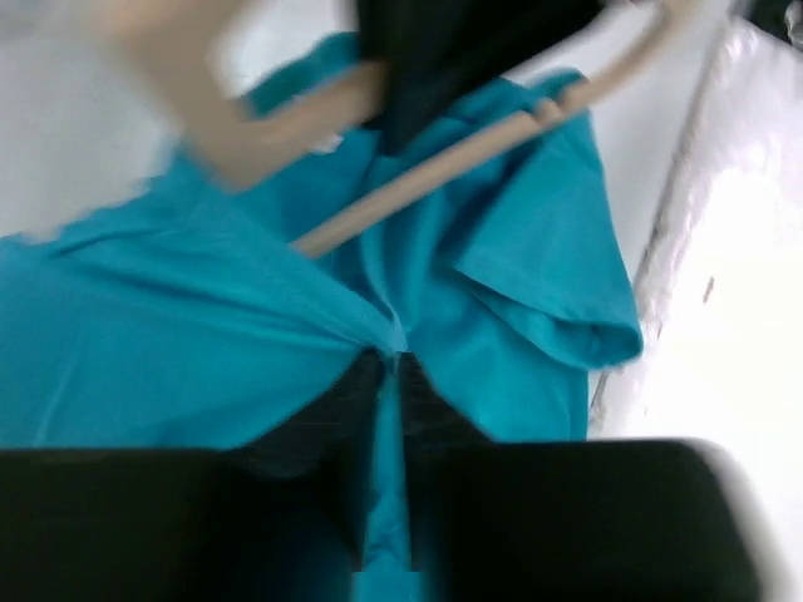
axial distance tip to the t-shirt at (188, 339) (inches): 1.4
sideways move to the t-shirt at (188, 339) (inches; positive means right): -3.2
